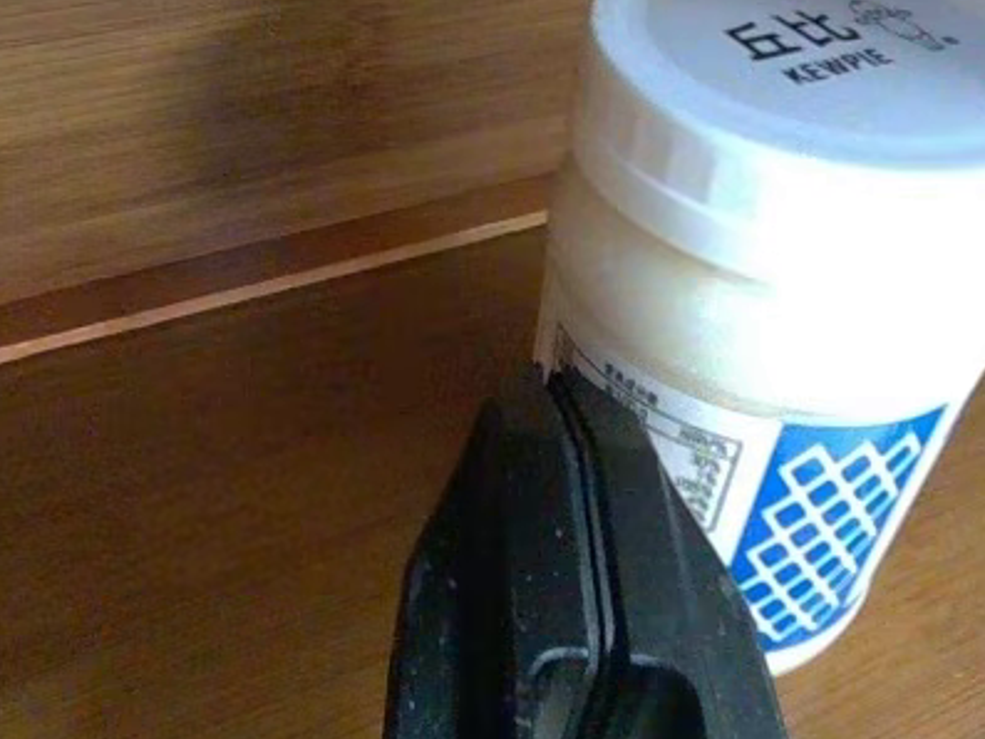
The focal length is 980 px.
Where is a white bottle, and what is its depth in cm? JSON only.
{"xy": [824, 164], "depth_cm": 8.5}
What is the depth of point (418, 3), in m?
0.201
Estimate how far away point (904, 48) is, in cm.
10.6
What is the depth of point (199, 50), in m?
0.187
